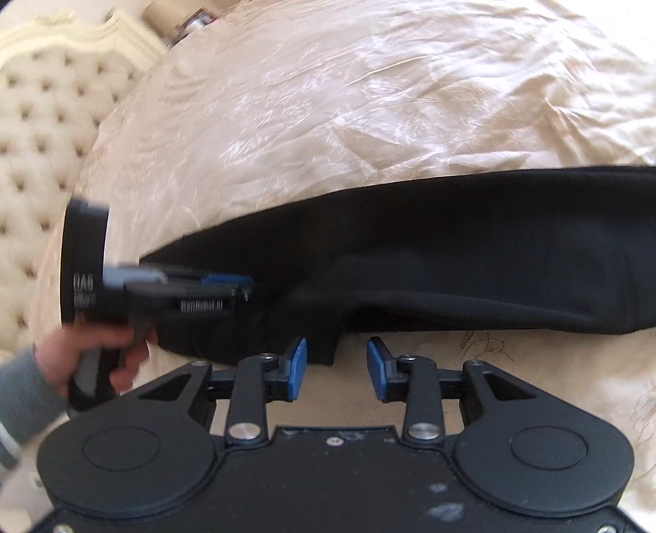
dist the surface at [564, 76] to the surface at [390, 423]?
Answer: 0.357 metres
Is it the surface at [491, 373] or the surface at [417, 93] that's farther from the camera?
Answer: the surface at [417, 93]
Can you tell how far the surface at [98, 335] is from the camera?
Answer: 0.164 metres
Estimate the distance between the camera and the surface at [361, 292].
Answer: 0.222 metres
